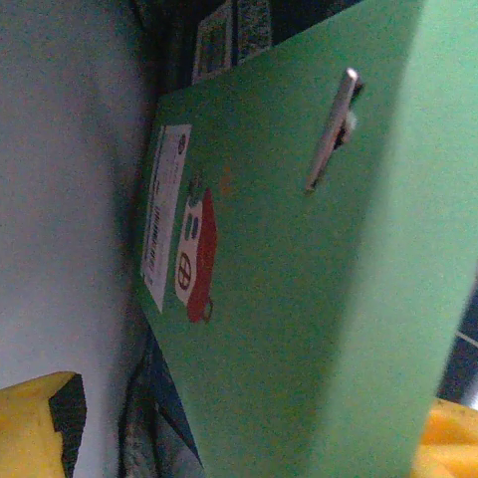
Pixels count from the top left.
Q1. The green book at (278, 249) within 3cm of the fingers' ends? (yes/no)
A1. No.

